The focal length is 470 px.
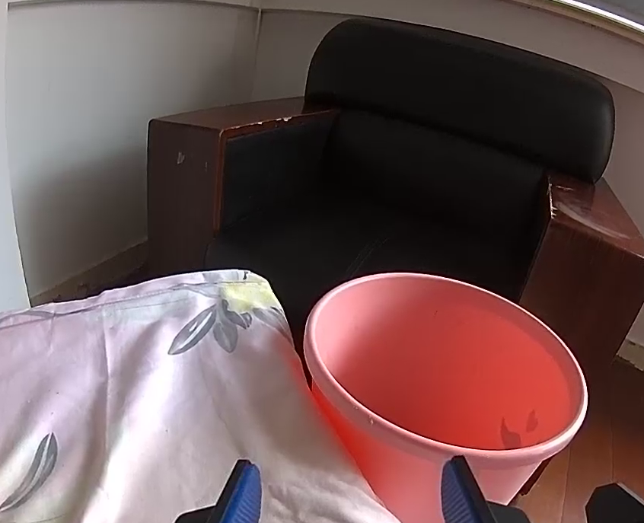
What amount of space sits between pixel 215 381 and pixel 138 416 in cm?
6.4

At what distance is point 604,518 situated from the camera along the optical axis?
0.104 m

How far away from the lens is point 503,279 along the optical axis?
2.829 feet

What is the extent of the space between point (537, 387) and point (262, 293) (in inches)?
10.23

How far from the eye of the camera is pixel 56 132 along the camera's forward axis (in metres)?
0.997

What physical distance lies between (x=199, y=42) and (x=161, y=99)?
219mm

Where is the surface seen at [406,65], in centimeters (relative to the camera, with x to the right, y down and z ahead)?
(20.6, -51.9, 113.6)

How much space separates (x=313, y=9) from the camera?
135.3cm

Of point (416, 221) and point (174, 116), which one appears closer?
point (174, 116)

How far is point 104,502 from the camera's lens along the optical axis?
0.216m

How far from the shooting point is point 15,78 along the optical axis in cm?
83.4

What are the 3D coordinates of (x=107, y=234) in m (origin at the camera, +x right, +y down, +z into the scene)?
(-0.622, -0.099, 1.272)

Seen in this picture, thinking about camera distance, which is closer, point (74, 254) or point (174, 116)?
point (174, 116)

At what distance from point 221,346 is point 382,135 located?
2.960 ft

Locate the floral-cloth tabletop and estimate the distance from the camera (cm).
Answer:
[70, 445], 25.4 cm

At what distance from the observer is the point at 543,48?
1.083m

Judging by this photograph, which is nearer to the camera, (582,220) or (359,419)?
(359,419)

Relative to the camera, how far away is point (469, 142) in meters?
1.088
